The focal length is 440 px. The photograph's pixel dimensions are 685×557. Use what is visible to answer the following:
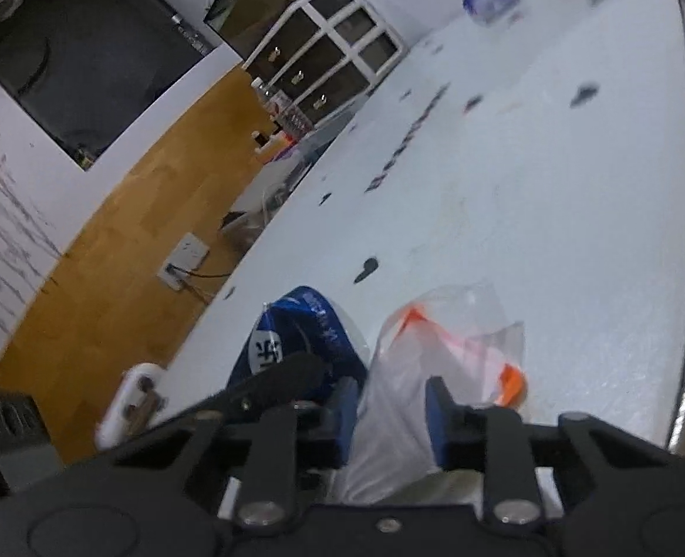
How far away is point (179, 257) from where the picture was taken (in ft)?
4.181

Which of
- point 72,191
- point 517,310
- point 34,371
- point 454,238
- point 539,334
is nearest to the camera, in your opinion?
point 539,334

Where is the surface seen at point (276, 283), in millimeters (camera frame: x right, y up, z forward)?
(-79, -6, 519)

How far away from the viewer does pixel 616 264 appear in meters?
0.168

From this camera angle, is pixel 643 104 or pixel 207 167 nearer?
pixel 643 104

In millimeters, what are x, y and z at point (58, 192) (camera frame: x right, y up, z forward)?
(-863, 254, 1099)

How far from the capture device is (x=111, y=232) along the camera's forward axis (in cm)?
117.6

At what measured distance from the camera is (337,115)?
105.0 centimetres

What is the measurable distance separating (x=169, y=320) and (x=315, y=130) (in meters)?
0.699

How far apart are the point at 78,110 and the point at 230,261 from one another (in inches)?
29.43

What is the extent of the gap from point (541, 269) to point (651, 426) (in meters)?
0.109

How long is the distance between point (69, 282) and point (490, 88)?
1.192 metres

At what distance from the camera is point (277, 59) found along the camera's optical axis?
1.056m

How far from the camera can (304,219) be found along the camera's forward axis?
62.1cm

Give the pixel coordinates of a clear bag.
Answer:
[413, 401]

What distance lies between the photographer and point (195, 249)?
1.302m

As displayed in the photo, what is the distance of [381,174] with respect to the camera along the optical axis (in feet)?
1.649

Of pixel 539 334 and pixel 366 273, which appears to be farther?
pixel 366 273
